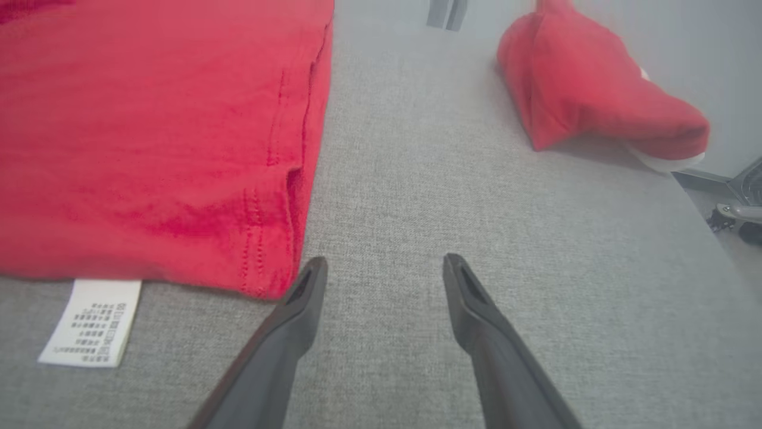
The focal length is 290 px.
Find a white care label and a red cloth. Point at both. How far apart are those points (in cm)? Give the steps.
White care label: pixel (88, 340), depth ≈ 9.6 cm
Red cloth: pixel (165, 91), depth ≈ 16.1 cm
Difference across the image ≈ 11.9 cm
Depth difference = 16.1 - 9.6 = 6.5 cm
Straight-line distance = √(difference across the image² + depth difference²) = √(11.9² + 6.5²) = 13.6 cm
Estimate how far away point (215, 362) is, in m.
0.10
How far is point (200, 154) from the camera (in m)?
0.14
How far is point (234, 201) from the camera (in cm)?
11.5
